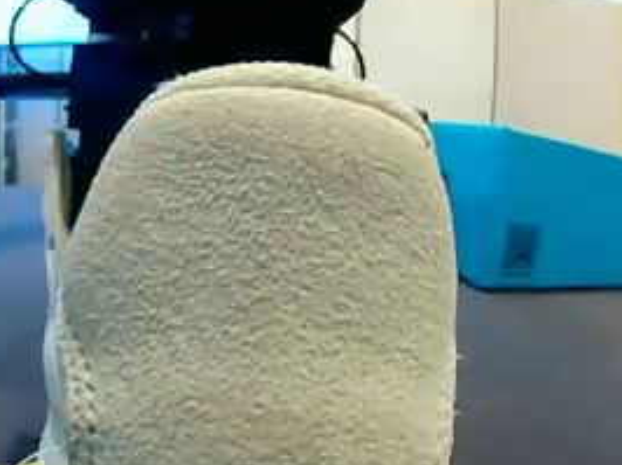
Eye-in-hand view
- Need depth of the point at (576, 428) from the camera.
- around 21.0 centimeters
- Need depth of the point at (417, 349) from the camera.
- around 7.3 centimeters
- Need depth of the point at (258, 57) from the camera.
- around 11.7 centimeters
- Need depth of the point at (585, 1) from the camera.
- around 208.6 centimeters
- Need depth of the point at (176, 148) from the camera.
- around 7.1 centimeters
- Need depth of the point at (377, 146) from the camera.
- around 7.7 centimeters
